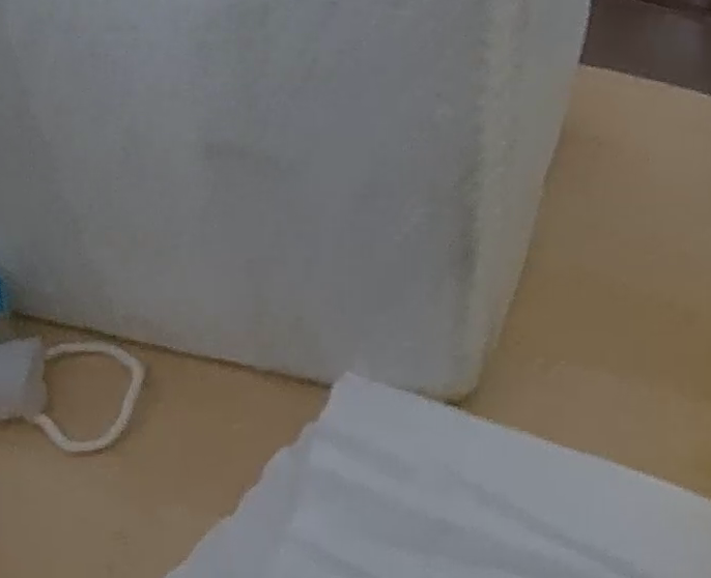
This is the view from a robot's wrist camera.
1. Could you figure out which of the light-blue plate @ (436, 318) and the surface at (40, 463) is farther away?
Not in view
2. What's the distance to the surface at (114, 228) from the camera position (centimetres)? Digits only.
14.7
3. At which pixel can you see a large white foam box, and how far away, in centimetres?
(230, 47), 10.3 centimetres
